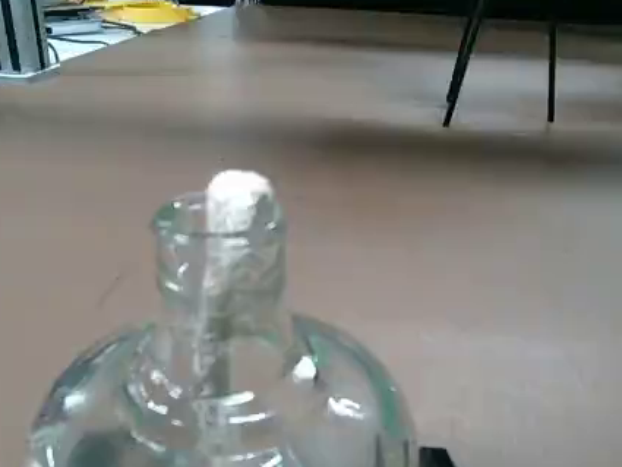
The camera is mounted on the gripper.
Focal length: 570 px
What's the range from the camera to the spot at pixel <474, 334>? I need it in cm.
22.8 centimeters
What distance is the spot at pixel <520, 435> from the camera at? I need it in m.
0.179 meters
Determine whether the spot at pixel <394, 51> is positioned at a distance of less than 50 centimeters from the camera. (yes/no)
no
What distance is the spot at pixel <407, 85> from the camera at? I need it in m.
0.699 meters
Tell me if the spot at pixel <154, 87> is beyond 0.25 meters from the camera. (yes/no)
yes
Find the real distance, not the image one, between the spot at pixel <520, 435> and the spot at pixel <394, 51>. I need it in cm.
85.6 centimeters
